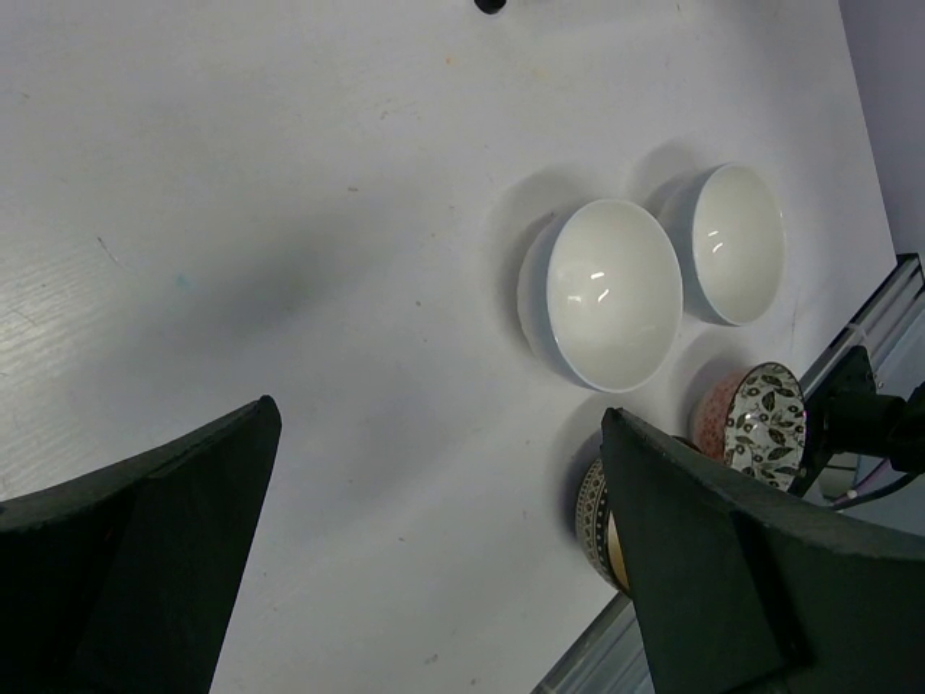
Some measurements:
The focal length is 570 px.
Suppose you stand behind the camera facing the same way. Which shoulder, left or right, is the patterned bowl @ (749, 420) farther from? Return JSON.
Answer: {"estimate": "left"}
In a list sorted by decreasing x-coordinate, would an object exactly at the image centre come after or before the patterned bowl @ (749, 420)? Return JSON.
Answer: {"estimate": "after"}
